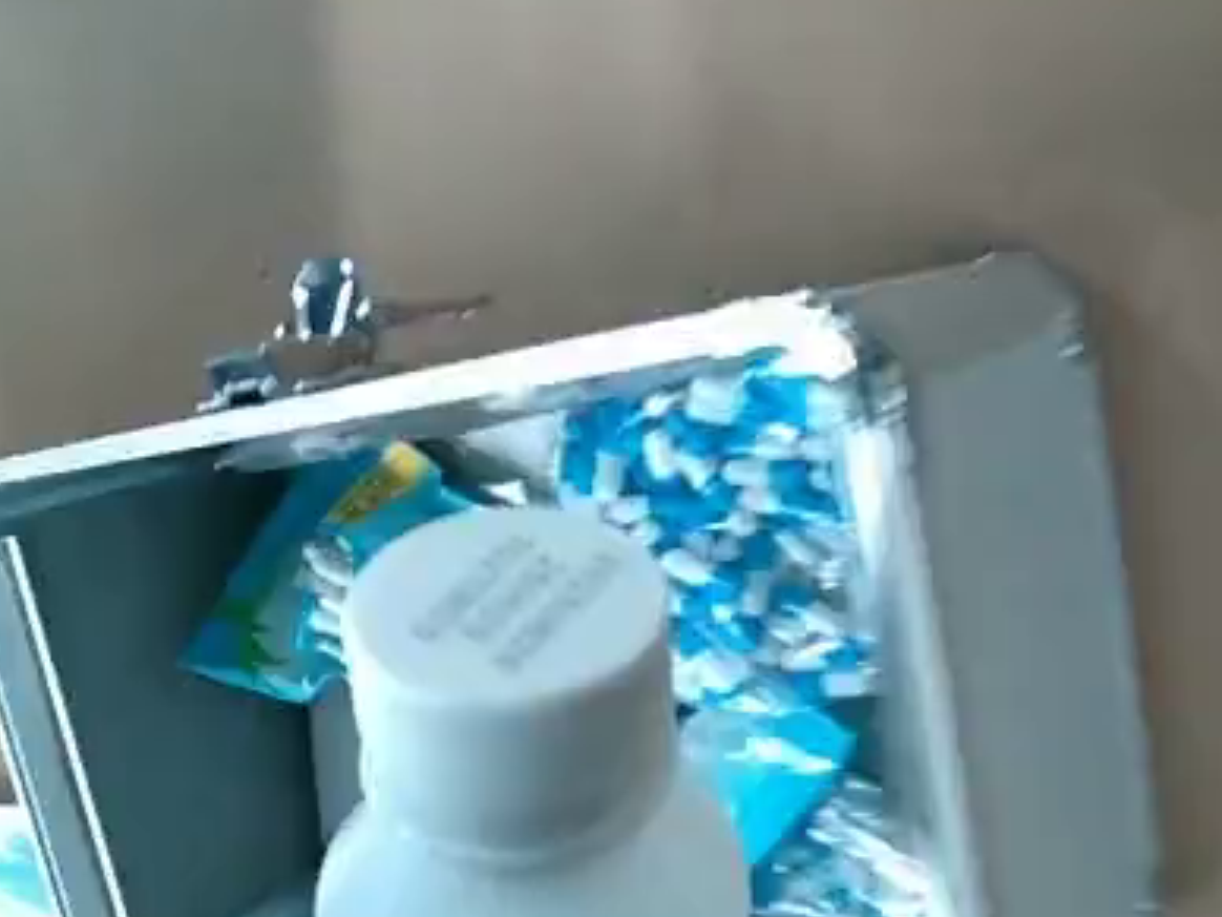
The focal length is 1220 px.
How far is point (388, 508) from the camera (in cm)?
34.5
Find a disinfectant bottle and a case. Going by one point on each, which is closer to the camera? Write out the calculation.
Disinfectant bottle: at (536, 890), depth: about 10.6 cm
Case: at (184, 801), depth: about 34.5 cm
Comparison: 10.6 < 34.5
Closer: disinfectant bottle
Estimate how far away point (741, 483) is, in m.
0.289
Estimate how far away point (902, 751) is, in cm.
17.2
